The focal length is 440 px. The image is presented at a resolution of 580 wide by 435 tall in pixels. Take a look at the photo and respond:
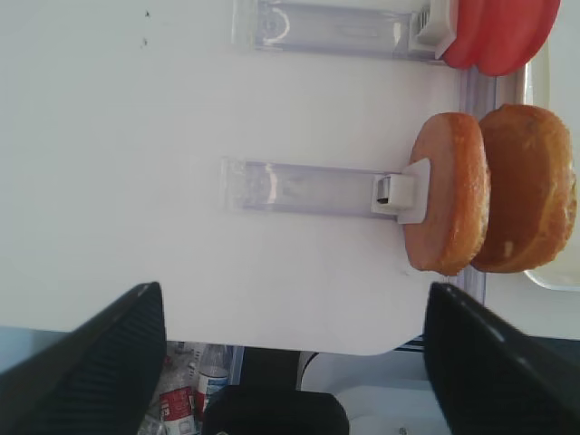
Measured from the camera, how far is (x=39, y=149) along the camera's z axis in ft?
1.023

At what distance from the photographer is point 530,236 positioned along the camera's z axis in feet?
0.749

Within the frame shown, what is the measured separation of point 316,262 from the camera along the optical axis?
1.030 feet

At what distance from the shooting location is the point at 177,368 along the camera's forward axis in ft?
1.072

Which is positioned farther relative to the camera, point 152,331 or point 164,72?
point 164,72

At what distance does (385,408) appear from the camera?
0.523m

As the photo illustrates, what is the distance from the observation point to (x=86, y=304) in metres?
0.309

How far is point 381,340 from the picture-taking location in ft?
1.029

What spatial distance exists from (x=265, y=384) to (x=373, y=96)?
0.224 meters

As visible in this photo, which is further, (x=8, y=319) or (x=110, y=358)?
(x=8, y=319)

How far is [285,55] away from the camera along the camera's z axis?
31.9 cm

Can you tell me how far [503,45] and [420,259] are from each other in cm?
13.6

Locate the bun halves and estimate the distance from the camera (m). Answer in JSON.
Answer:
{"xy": [449, 204], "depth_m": 0.224}

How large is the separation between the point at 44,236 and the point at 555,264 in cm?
35.8

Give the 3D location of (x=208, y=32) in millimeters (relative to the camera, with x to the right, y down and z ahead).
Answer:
(-59, -118, 319)

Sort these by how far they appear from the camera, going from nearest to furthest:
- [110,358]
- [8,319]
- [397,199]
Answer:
1. [110,358]
2. [397,199]
3. [8,319]

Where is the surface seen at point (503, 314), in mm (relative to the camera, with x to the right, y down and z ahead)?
(151, 83, 319)

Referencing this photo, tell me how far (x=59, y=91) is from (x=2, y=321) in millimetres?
163
